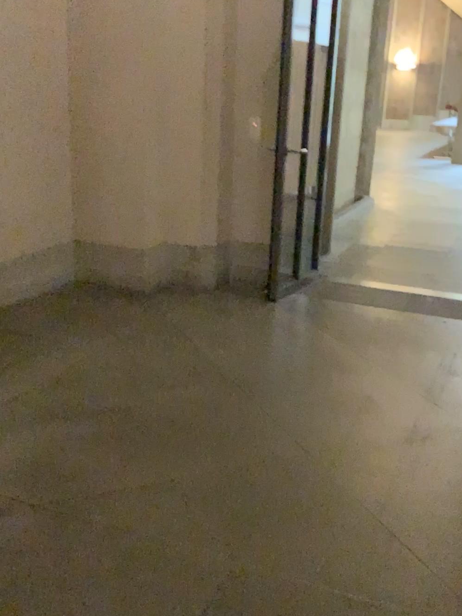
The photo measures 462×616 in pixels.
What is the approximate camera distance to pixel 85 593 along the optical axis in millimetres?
2203

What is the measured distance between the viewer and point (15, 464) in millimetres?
2900

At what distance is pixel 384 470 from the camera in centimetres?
295

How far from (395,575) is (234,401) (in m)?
1.37

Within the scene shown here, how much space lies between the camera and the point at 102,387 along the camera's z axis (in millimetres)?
3631

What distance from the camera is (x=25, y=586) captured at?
2223 mm

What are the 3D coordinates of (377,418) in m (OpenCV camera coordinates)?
(0.68, 0.51, 3.40)

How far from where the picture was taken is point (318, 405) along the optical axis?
11.6 feet

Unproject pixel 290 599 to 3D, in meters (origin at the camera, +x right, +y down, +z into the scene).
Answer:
(0.18, 0.87, 2.21)

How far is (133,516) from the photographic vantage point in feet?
8.51

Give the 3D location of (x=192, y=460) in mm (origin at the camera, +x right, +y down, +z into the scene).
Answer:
(-152, 615, 2985)

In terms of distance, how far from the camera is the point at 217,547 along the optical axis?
244 centimetres

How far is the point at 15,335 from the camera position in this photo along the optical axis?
4.28 metres
